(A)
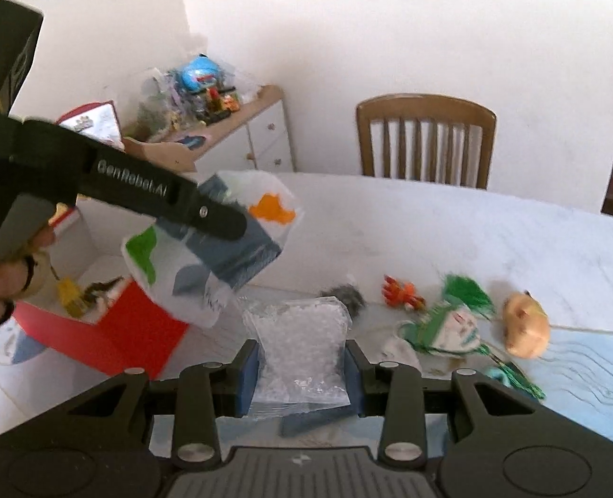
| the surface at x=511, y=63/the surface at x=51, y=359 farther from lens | The surface at x=511, y=63 |
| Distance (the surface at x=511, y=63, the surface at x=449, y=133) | 344 mm |
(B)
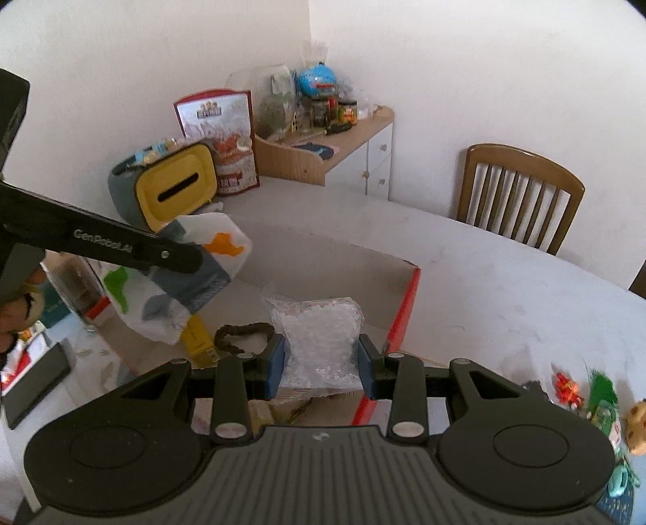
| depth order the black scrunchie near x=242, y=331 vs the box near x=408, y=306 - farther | The black scrunchie |
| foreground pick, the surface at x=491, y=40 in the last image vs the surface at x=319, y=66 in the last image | The surface at x=491, y=40 in the last image |
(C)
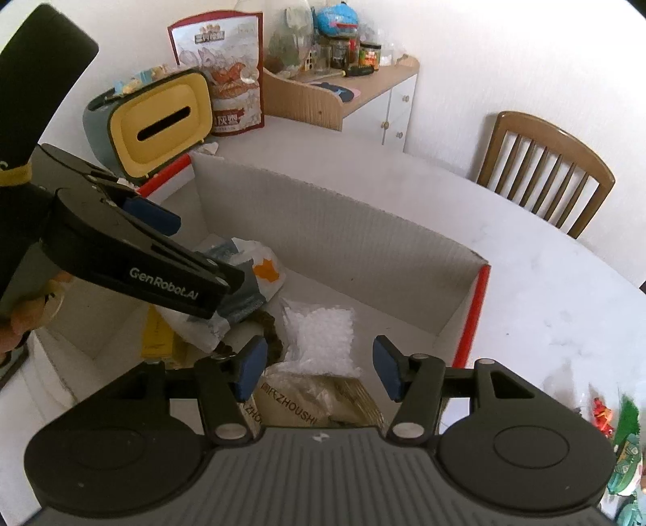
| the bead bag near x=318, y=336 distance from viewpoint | 198 mm |
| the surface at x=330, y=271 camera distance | 275 mm |
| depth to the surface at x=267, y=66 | 572 mm |
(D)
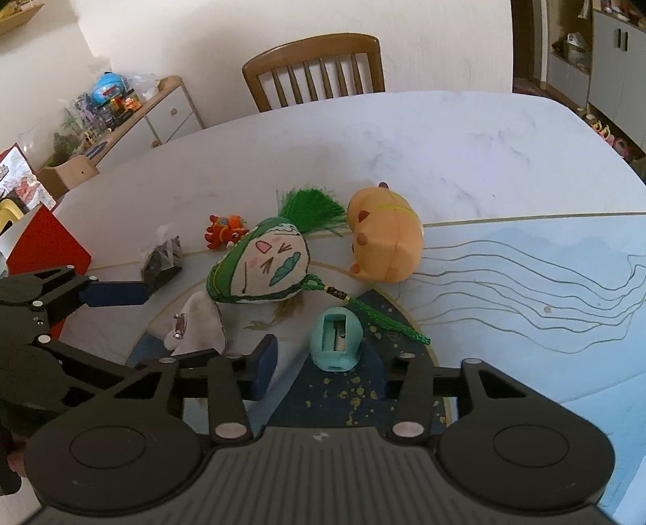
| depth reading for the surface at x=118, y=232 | 343 mm |
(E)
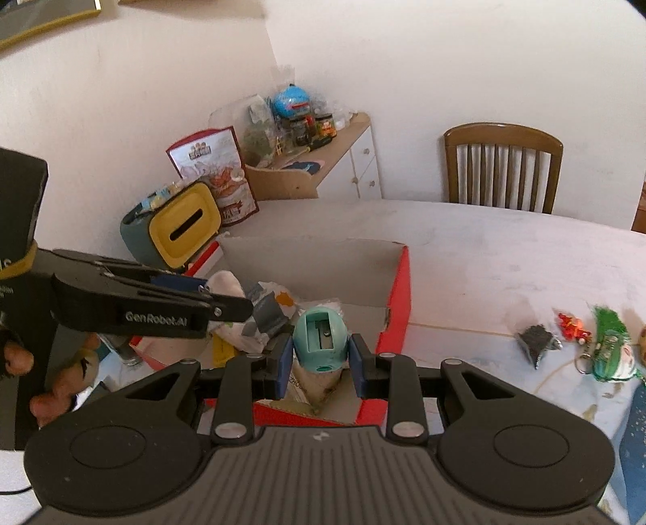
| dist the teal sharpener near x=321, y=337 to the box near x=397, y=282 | 165 mm |
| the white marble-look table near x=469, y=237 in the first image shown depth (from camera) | 456 mm |
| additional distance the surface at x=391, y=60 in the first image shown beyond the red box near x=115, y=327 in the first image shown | 750 mm |
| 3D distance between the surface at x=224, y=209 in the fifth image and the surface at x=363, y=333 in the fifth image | 456 mm |
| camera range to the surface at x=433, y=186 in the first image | 574 mm |
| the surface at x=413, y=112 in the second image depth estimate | 985 mm |
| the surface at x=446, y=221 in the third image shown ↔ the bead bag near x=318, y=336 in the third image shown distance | 254 mm |
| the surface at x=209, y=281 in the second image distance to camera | 214 mm |
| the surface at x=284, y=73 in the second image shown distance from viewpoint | 726 mm |
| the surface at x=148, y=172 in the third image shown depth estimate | 385 mm |
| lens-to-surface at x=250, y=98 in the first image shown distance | 1155 mm |
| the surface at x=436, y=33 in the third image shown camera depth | 706 mm |
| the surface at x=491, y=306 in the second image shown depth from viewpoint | 366 mm |
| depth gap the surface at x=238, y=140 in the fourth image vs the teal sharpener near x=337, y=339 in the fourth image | 232 mm |
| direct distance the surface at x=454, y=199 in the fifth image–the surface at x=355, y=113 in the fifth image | 516 mm |
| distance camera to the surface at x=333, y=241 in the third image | 248 mm |
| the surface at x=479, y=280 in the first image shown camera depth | 391 mm |
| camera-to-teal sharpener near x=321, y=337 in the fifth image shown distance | 141 mm |
